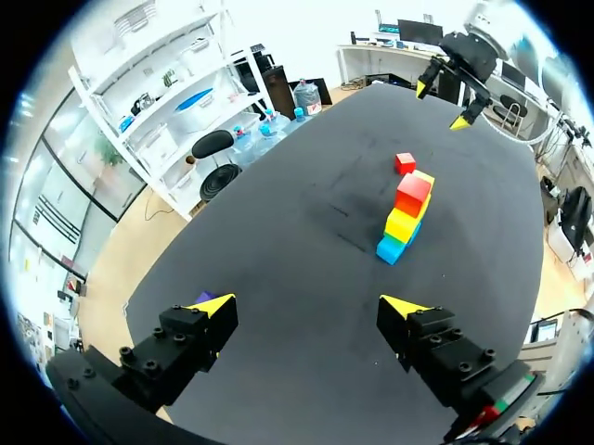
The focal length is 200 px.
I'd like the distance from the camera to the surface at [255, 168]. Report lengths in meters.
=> About 0.43m.
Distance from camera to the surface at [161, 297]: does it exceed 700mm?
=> No
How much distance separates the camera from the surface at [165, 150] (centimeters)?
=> I'd estimate 101cm.
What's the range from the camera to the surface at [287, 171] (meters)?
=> 0.40m, roughly.
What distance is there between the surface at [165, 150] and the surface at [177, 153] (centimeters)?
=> Approximately 10cm.
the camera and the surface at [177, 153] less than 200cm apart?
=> Yes
